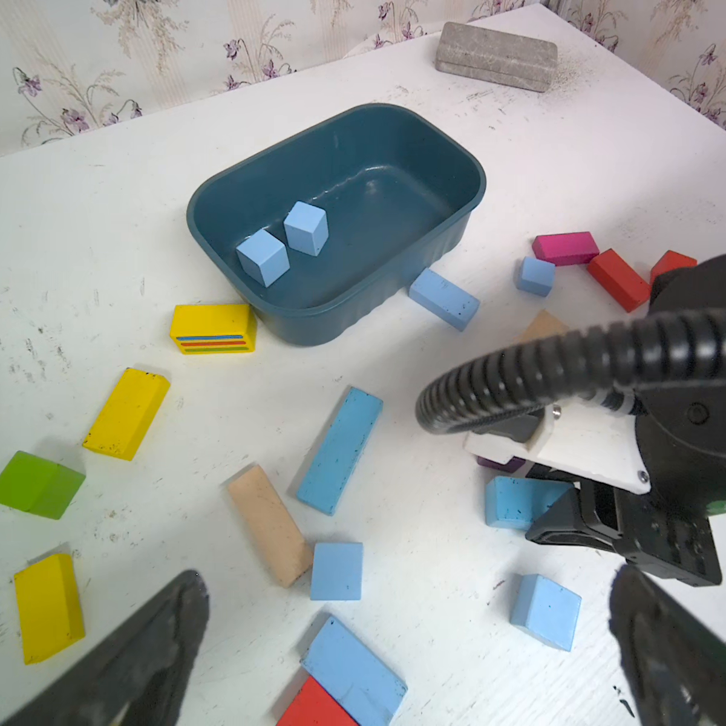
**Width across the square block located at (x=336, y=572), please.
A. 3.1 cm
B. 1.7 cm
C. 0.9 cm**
A.

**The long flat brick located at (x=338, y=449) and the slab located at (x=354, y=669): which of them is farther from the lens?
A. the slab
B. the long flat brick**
B.

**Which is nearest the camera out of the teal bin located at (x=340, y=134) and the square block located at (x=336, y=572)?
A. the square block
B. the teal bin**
A.

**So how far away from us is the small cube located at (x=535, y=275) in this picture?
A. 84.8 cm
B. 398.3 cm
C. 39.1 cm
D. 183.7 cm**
C.

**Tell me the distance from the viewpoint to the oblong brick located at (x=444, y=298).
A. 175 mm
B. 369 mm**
B.

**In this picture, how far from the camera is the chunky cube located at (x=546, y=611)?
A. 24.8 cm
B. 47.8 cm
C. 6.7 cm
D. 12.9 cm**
A.

